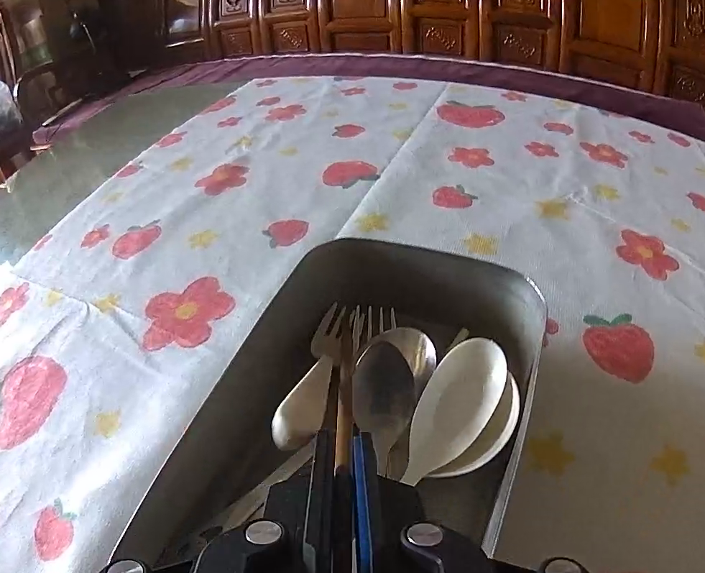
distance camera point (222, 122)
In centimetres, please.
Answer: 54.8 cm
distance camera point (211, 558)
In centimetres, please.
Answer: 6.4 cm
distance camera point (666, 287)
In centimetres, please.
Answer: 26.0 cm
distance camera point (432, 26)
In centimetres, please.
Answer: 108.3 cm
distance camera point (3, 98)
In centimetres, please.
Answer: 122.4 cm
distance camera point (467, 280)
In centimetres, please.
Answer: 21.8 cm
